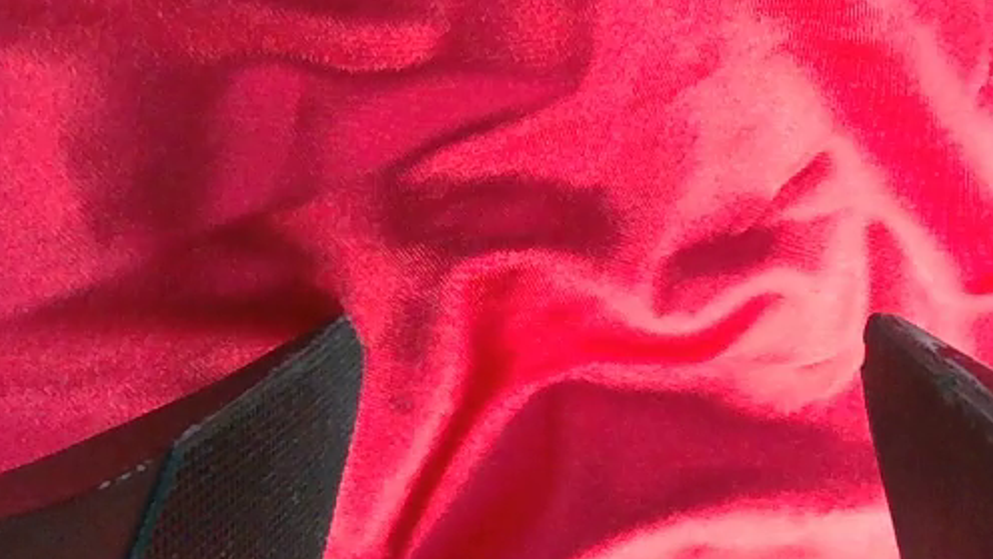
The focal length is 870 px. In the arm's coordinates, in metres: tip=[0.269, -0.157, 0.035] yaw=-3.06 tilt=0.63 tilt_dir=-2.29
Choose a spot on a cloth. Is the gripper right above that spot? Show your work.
Cloth: at (611, 59)
Where the gripper would land: (565, 290)
Gap right in the picture ≈ 0.010 m
Gap up in the picture ≈ 0.043 m
Picture right, in the arm's axes = (cos(yaw), sin(yaw)) = (cos(-3.06), sin(-3.06)) = (-0.997, -0.082)
Picture up, in the arm's axes = (-sin(yaw), cos(yaw)) = (0.082, -0.997)
Move = gap right × picture right + gap up × picture up = 0.010 × (-0.997, -0.082) + 0.043 × (0.082, -0.997) = (-0.006, -0.044) m
Target = tip + move = (0.269, -0.157) + (-0.006, -0.044) = (0.263, -0.201) m
Length of the move = √((-0.006)² + (-0.044)²) = 0.044 m
Lined up (within 0.02 m)? 0.044 ≥ 0.02, so no
